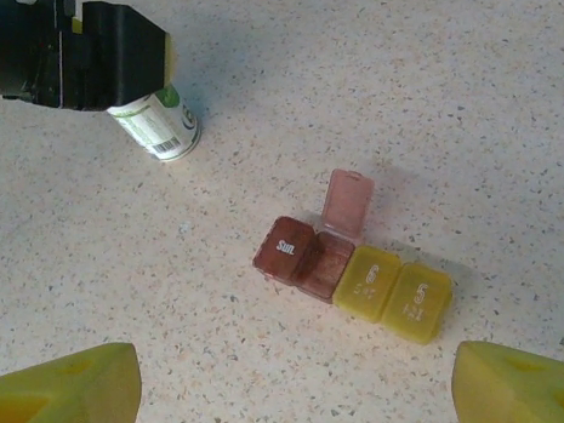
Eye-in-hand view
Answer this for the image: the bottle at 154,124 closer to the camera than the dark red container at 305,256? No.
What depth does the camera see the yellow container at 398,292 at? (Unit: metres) 0.26 m.
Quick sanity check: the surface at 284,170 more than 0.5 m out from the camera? No.
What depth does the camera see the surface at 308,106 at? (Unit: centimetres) 38 cm.
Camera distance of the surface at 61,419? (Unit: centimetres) 7 cm.
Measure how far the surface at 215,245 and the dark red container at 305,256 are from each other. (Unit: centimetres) 8 cm.
